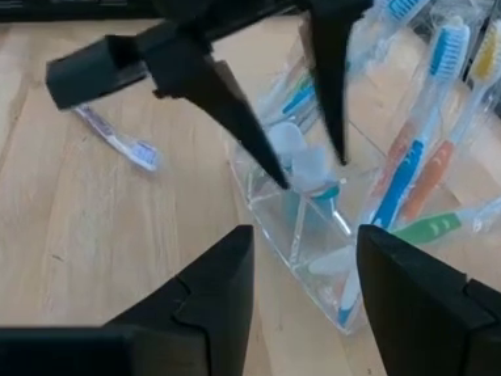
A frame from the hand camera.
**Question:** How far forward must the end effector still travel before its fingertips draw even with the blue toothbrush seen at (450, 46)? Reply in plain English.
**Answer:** Counting only the direction the gripper points, the blue toothbrush seen at (450, 46) is ahead of the jaw tips by 135 mm.

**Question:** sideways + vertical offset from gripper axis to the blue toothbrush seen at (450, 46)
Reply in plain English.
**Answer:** The sideways and vertical offset from the gripper's axis to the blue toothbrush seen at (450, 46) is 87 mm right and 38 mm up.

